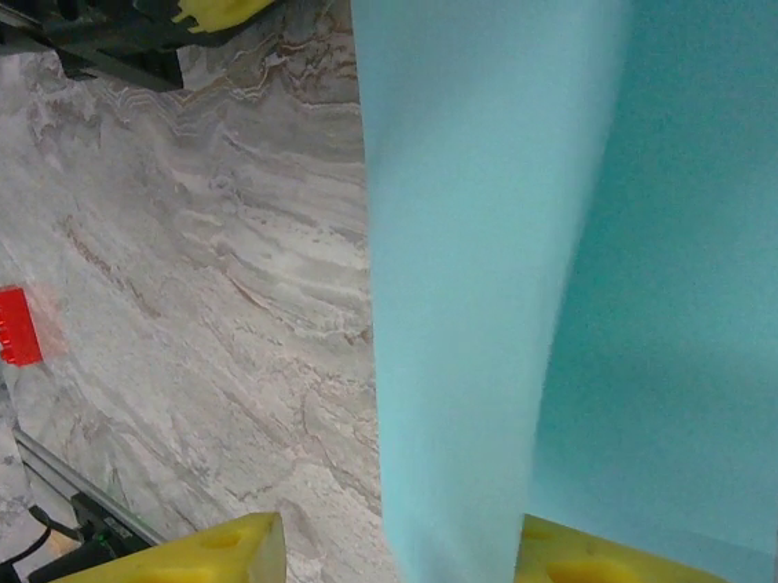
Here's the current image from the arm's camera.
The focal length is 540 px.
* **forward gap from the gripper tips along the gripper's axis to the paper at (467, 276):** 6.5 centimetres
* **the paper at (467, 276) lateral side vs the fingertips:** right
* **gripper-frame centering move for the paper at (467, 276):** right: 2.4 centimetres / up: 2.4 centimetres
